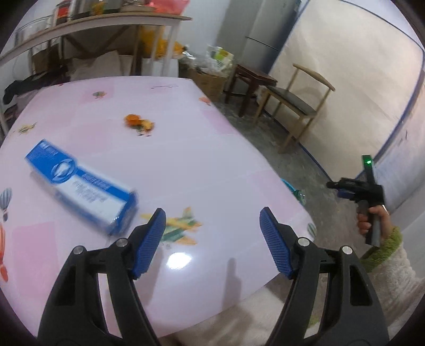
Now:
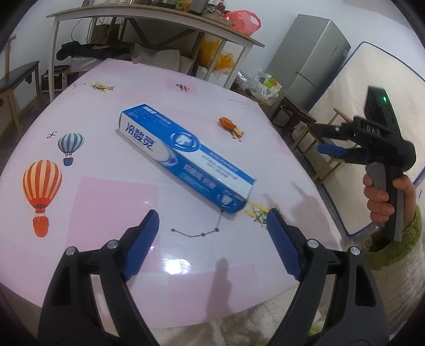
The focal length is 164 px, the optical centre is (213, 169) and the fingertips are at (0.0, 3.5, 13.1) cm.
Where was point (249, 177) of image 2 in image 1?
[123, 192]
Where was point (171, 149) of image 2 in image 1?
[51, 185]
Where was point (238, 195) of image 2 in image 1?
[102, 220]
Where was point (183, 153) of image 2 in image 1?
[58, 185]
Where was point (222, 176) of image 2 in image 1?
[89, 200]
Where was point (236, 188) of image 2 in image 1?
[102, 212]
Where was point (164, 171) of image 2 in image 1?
[60, 203]
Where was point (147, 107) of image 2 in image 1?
[43, 142]
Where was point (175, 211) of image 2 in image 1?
[68, 244]
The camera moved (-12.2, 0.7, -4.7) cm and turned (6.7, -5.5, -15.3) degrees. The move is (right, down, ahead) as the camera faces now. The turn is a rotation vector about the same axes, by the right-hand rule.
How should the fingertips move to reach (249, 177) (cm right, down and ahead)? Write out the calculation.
In image 1: (123, 192)
Lens distortion: too large to triangulate
Depth by eye ≈ 19.1 cm
Right of the camera = (x − centre x) × depth ÷ focal length = (249 − 213) × 19.1 ÷ 164 = 4.2 cm
Down from the camera = (y − centre y) × depth ÷ focal length = (177 − 169) × 19.1 ÷ 164 = 0.9 cm
Offset = (right, down, depth) − fingertips = (4.2, 0.9, 19.1) − (0.0, 3.5, 13.1) = (4.2, -2.6, 6.0) cm
Between the fingers? no
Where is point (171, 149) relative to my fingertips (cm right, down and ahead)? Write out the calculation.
In image 1: (51, 185)
Lens distortion: too large to triangulate
Depth by eye ≈ 17.8 cm
Right of the camera = (x − centre x) × depth ÷ focal length = (171 − 213) × 17.8 ÷ 164 = -4.6 cm
Down from the camera = (y − centre y) × depth ÷ focal length = (149 − 169) × 17.8 ÷ 164 = -2.2 cm
Offset = (right, down, depth) − fingertips = (-4.6, -2.2, 17.8) − (0.0, 3.5, 13.1) = (-4.6, -5.7, 4.7) cm
Between the fingers? no
